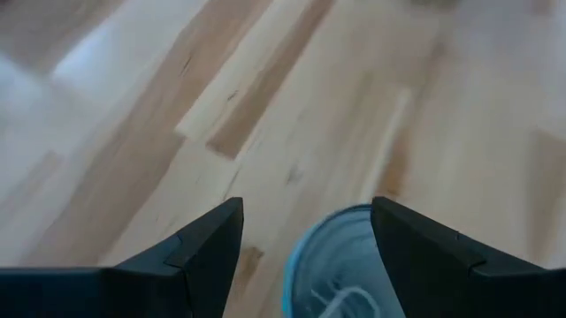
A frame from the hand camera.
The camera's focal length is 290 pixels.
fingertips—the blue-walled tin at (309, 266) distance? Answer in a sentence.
The blue-walled tin at (309, 266) is located 63 mm from the end effector's fingertips.
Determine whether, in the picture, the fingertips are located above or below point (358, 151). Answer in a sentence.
The fingertips appear below point (358, 151) in the picture.
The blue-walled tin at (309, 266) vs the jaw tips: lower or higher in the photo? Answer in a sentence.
The blue-walled tin at (309, 266) is lower in the photo.
